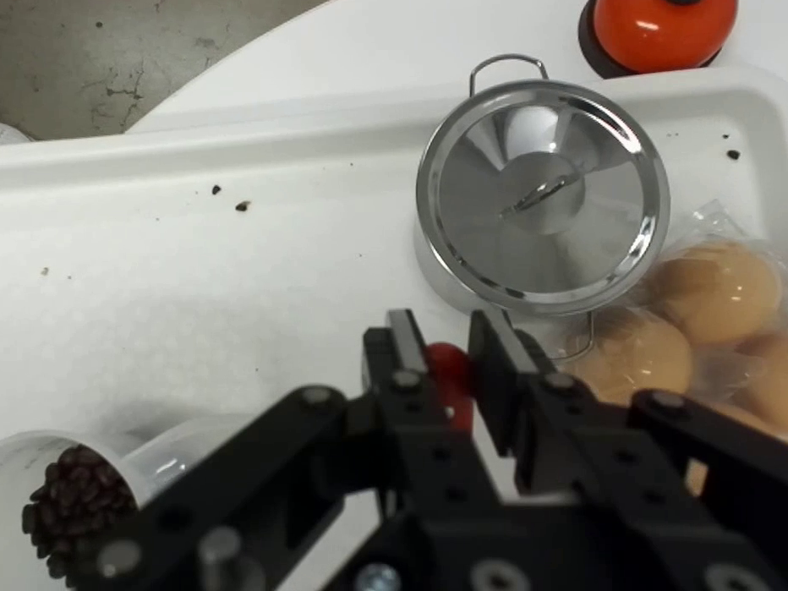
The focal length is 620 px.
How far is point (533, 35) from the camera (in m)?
0.339
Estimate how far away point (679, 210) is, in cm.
31.5
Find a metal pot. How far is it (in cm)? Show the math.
Pixel: (544, 194)
Edge pixels: (428, 145), (647, 267)
Size in the image = sqrt((647 - 428)^2 + (267 - 145)^2) = 251 px
Actual size: about 9.7 cm
Depth = focal length * actual size / size in the image = 620 * 9.7 / 251 = 24.0 cm
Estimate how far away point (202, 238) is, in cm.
33.1
